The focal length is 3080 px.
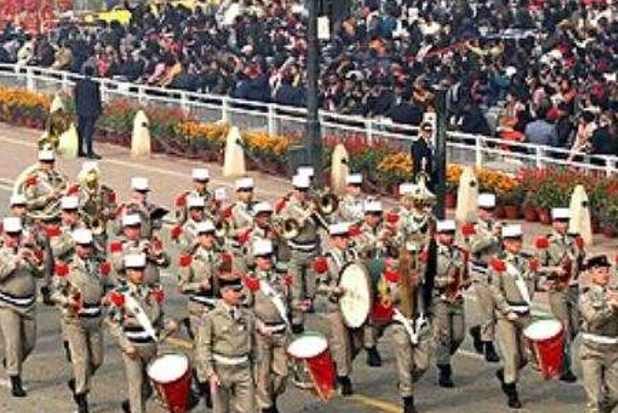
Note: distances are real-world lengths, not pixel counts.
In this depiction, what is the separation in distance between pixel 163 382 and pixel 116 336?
5.91 ft

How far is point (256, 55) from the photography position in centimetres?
5148

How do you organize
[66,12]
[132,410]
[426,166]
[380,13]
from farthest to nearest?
[66,12] → [380,13] → [426,166] → [132,410]

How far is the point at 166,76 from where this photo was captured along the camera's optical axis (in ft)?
171

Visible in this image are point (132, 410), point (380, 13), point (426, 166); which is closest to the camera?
point (132, 410)

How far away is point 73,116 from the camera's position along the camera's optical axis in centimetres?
4926

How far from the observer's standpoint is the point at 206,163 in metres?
47.5

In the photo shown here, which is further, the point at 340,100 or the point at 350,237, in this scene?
the point at 340,100

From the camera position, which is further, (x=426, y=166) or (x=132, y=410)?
(x=426, y=166)

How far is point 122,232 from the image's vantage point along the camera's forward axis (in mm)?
29732

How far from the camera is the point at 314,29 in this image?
126 feet

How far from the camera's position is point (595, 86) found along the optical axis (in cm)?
4362

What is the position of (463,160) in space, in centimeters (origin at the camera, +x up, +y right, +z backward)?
(63, 213, -4251)

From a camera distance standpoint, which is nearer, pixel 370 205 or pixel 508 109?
pixel 370 205

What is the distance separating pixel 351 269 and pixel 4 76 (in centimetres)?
2731

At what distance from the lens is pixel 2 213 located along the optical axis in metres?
41.3

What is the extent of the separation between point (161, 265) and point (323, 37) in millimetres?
11367

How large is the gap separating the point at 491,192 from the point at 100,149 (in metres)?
10.9

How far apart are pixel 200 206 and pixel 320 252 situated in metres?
2.12

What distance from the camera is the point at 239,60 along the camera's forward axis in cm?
5073

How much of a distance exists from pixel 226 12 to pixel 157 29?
3.40 metres

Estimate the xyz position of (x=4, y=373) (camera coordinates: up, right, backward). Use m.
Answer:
(-1.63, -2.96, -29.97)

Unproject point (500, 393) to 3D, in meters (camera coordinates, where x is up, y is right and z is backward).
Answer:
(-1.75, 1.79, -28.85)
